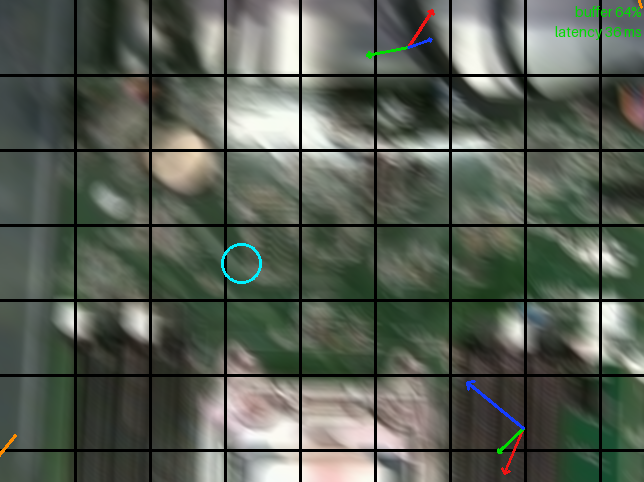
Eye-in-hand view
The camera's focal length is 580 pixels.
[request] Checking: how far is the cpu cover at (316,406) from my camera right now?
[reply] Approximately 18.3 centimetres
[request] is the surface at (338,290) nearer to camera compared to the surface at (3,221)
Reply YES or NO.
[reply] NO
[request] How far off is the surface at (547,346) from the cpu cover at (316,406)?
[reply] Approximately 7.5 centimetres
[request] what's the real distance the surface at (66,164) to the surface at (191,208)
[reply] Approximately 4.5 centimetres
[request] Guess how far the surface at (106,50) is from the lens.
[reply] Approximately 21.5 centimetres
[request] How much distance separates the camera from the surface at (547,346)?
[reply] Approximately 18.2 centimetres
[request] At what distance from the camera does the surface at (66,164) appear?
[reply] Approximately 19.4 centimetres
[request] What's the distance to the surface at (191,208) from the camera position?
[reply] Approximately 19.5 centimetres
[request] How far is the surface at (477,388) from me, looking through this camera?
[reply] Approximately 18.9 centimetres
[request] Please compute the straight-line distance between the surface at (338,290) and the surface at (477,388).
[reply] Approximately 5.6 centimetres
